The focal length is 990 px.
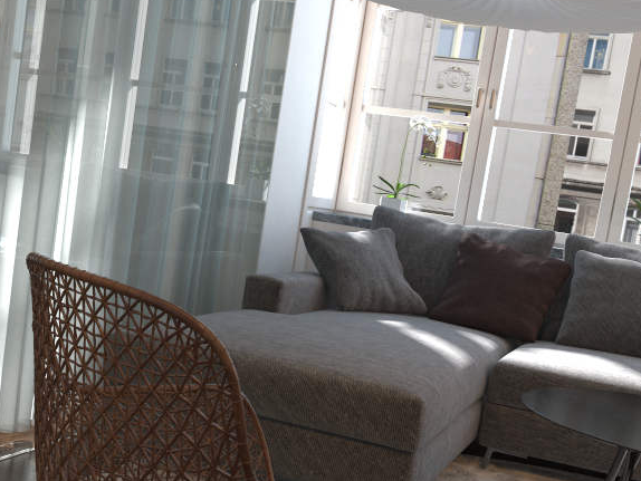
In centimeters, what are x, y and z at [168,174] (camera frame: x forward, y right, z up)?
(347, -54, 23)

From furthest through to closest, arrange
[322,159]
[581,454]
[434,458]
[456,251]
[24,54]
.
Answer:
[322,159] → [456,251] → [581,454] → [434,458] → [24,54]

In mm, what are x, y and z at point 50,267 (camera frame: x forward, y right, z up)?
(1516, -418, -41)

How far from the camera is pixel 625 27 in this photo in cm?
278

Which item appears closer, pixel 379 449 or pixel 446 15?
pixel 379 449

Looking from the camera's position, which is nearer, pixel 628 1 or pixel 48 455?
pixel 48 455

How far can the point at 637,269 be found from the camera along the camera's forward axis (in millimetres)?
4060

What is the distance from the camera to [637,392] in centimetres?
332

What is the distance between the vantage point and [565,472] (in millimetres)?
3641

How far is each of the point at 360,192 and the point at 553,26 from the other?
2456 inches

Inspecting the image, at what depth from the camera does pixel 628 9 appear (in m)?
2.56

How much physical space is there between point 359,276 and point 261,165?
2.11 ft

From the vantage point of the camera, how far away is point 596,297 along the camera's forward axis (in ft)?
13.2

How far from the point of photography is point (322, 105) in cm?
481

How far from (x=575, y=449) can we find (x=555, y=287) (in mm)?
935

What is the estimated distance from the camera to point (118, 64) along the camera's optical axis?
3.07 meters

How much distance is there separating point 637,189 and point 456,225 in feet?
185

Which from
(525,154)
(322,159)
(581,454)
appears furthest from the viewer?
(525,154)

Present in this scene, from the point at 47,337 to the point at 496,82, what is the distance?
378 centimetres

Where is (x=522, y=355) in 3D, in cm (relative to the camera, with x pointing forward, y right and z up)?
(360, 73, -42)

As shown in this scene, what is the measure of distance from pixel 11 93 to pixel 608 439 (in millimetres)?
1707

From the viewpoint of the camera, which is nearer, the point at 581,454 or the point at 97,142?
the point at 97,142

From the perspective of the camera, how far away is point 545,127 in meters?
4.93
